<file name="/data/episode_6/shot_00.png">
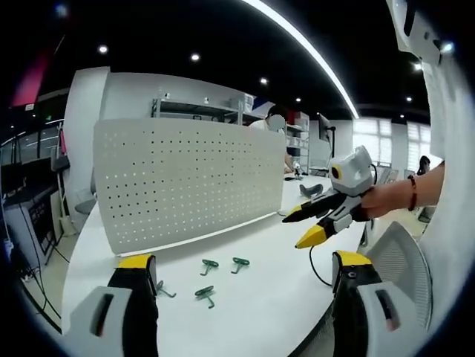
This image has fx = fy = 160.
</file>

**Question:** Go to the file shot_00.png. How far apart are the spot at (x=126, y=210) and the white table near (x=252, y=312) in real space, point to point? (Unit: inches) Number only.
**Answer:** 14.8

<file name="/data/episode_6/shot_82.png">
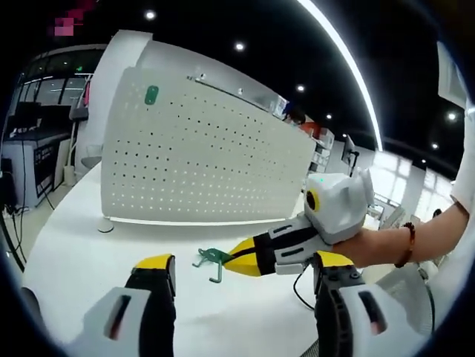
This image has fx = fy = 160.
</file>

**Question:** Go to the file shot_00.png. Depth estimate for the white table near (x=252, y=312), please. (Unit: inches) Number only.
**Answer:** 8.6

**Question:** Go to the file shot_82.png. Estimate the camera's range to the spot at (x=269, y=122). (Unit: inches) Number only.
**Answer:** 17.7

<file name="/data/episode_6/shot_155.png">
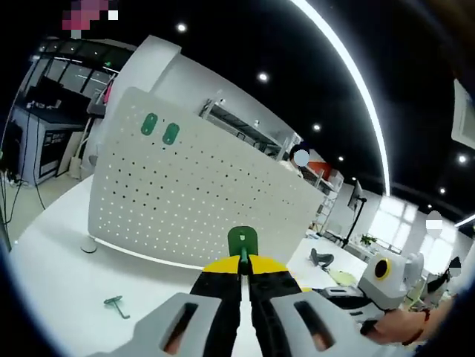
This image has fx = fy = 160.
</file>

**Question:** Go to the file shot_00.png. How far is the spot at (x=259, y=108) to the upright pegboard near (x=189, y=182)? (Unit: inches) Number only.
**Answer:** 158.1

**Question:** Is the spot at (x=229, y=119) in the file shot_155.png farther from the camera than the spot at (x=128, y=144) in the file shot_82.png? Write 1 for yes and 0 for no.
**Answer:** 1

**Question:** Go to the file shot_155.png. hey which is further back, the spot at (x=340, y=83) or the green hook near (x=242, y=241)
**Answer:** spot at (x=340, y=83)

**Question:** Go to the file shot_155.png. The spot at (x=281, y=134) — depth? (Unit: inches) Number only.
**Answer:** 123.5

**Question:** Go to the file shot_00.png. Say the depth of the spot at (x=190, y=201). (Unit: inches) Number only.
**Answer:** 17.5

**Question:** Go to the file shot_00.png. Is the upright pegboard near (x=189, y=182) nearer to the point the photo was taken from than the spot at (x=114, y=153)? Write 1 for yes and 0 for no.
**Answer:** 0

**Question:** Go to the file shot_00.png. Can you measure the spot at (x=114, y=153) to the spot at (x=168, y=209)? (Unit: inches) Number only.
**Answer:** 8.4

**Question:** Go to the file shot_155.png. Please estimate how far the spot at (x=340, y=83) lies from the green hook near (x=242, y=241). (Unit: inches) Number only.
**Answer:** 109.7

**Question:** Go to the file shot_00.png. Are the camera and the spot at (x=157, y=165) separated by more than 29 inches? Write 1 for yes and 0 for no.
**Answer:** 0

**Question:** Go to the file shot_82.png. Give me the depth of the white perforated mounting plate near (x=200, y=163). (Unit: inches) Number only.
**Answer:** 15.1

